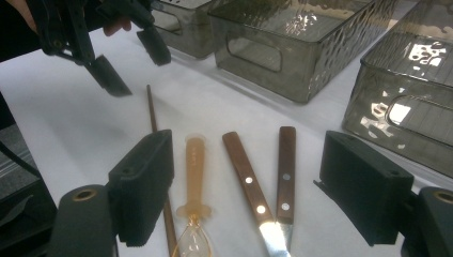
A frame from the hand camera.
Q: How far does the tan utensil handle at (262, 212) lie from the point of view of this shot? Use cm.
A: 17.6 centimeters
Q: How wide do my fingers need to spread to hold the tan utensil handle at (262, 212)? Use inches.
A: 0.6 inches
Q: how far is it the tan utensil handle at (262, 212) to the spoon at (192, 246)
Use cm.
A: 5.8 centimeters
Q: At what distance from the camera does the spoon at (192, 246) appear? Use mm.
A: 173 millimeters
